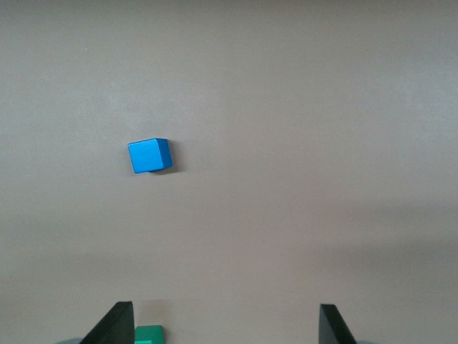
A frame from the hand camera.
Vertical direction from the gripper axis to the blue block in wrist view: Up
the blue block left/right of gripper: Left
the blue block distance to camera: 50 centimetres
